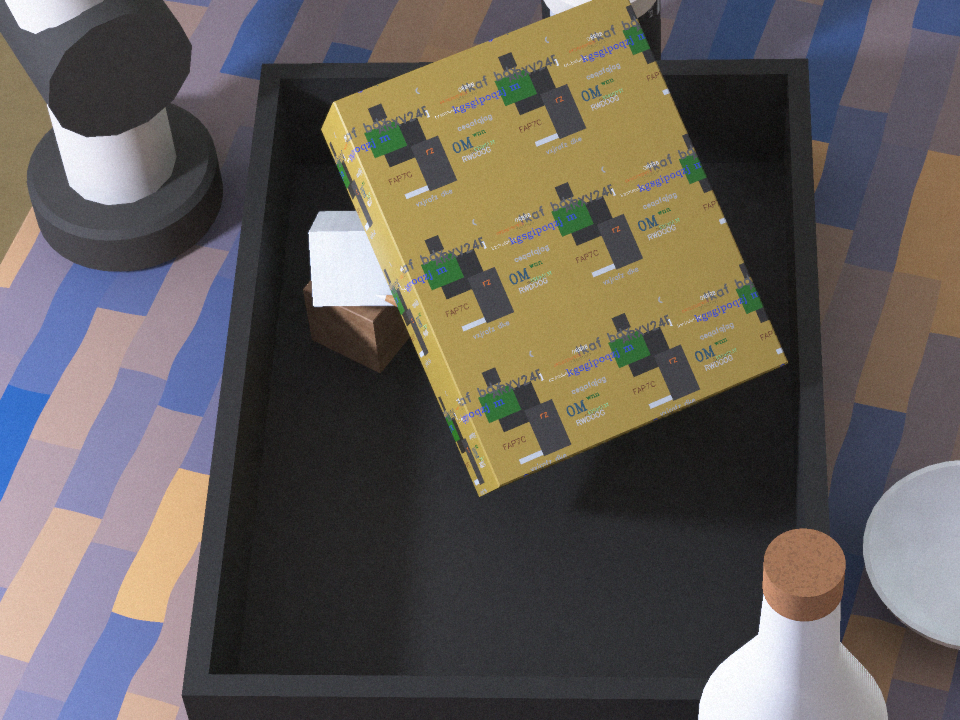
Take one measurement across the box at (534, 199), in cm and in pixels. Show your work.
Physical size ≈ 20.2 cm
Edges: (469, 48), (633, 430)
Size in the image = √((633 - 469)² + (430 - 48)²) = 416 px
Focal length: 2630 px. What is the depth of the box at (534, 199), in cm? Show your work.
Distance = focal length · physical size / size in the image = 2630 · 20.2 / 416 = 127.7 cm
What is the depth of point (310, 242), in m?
1.341
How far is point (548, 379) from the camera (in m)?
1.264
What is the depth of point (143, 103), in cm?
137.9
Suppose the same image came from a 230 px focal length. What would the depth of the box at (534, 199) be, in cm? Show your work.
Distance = focal length · physical size / size in the image = 230 · 20.2 / 416 = 11.2 cm
